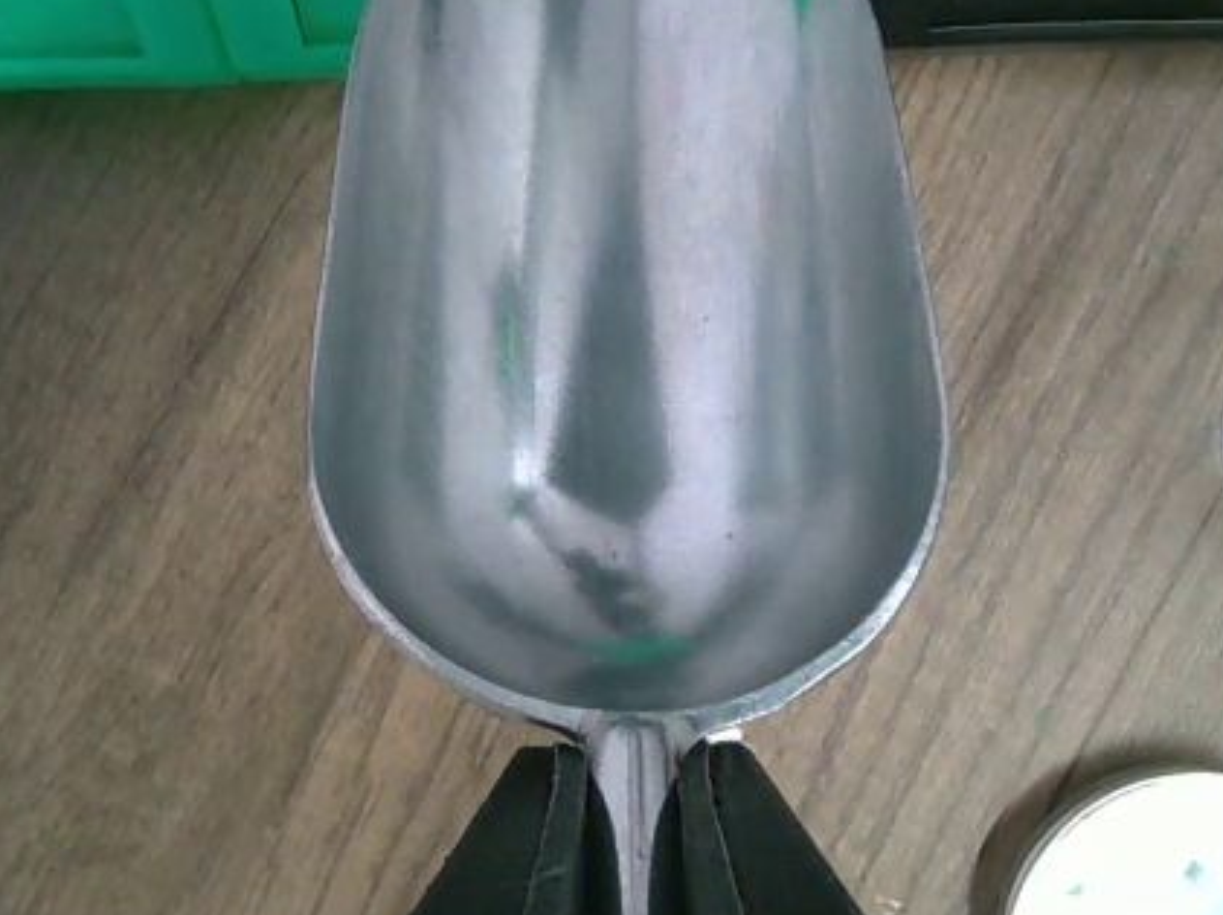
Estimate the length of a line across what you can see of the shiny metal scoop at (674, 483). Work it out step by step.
True size ≈ 5.4 cm
Edges: (312, 483), (942, 483)
Size in pixels = 942 - 312 = 630 px
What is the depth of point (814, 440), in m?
0.104
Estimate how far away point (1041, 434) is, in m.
0.263
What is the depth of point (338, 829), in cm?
26.2
